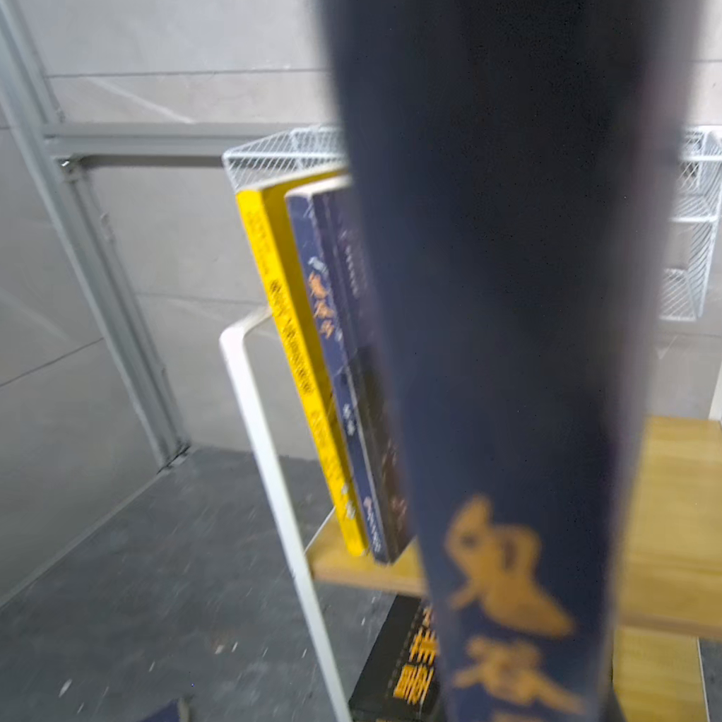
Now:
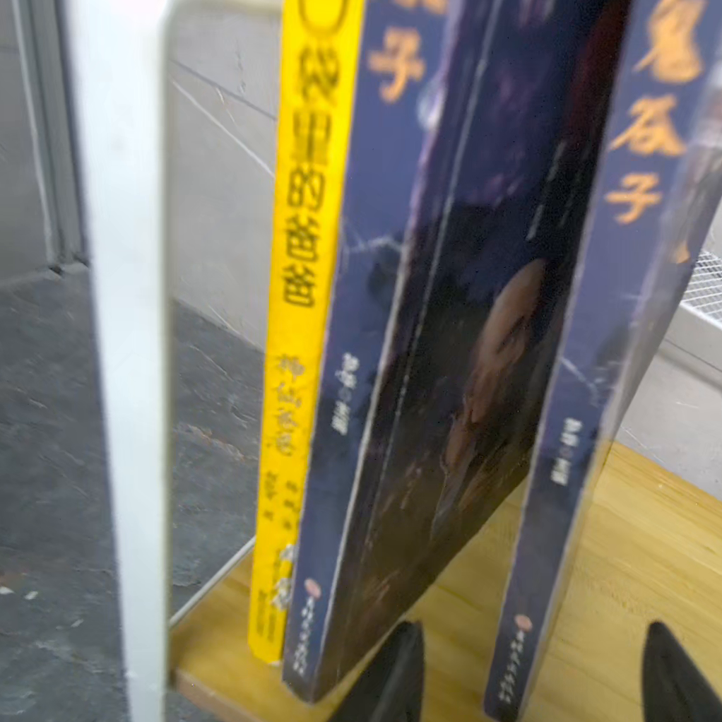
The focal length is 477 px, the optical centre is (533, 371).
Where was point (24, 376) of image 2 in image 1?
[179, 535]
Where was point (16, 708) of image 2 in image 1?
[250, 701]
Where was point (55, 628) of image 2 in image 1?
[254, 658]
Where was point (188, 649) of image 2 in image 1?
[313, 559]
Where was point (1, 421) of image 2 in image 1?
[178, 565]
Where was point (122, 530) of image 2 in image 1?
[270, 494]
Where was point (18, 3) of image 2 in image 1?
[98, 310]
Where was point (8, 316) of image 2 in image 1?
[155, 505]
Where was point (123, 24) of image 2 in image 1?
[232, 345]
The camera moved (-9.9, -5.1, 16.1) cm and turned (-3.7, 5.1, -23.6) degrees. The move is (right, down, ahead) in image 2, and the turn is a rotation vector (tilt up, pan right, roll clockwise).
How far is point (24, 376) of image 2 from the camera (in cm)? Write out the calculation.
Match in image 1: (179, 535)
Lens distortion: small, but non-square pixels can throw off triangulation
Estimated depth ~ 40.1 cm
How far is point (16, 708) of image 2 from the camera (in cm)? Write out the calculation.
Match in image 1: (250, 701)
Lens distortion: small, but non-square pixels can throw off triangulation
Estimated depth ~ 25.8 cm
